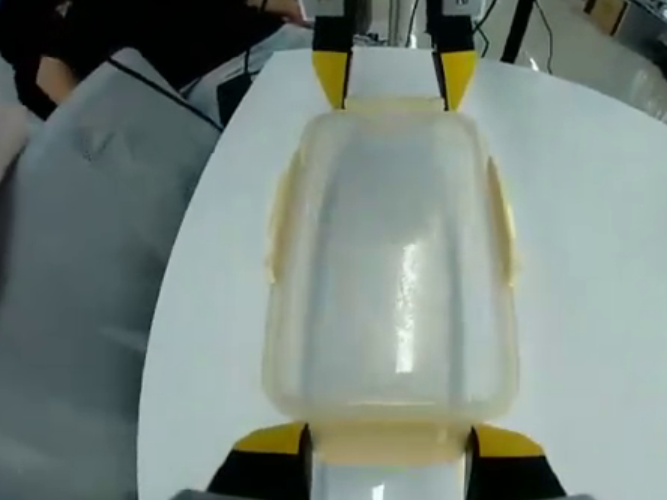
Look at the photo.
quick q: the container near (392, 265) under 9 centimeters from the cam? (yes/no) no
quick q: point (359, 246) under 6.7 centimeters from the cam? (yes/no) no
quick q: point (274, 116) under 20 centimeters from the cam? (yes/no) no
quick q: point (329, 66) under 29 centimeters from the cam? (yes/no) yes
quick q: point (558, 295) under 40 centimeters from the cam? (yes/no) yes
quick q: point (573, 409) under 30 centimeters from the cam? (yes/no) yes
